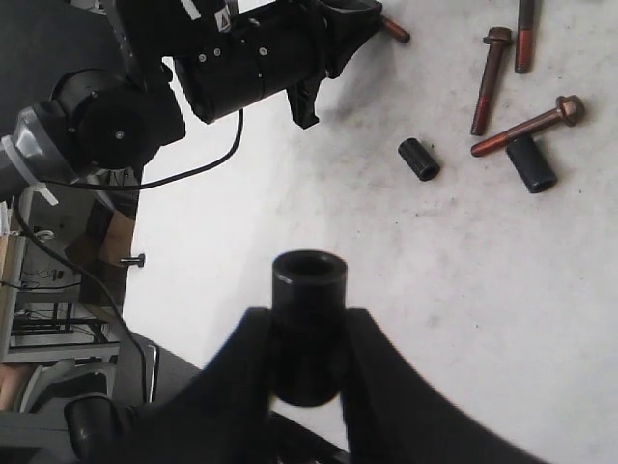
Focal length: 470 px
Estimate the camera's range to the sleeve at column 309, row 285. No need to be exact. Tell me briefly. From the viewpoint of this photo, the sleeve at column 309, row 285 is 4 in away.
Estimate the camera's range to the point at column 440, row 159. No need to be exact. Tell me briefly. From the viewpoint of this photo, the point at column 440, row 159 is 14 in away.
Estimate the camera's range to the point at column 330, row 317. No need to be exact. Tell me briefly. From the viewpoint of this photo, the point at column 330, row 317 is 4 in away.
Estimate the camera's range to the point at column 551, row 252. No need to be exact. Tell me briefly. From the viewpoint of this photo, the point at column 551, row 252 is 12 in away.
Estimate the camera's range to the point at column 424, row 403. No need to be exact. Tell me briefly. From the viewpoint of this photo, the point at column 424, row 403 is 3 in away.
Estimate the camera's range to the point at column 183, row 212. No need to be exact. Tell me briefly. From the viewpoint of this photo, the point at column 183, row 212 is 27 in away.
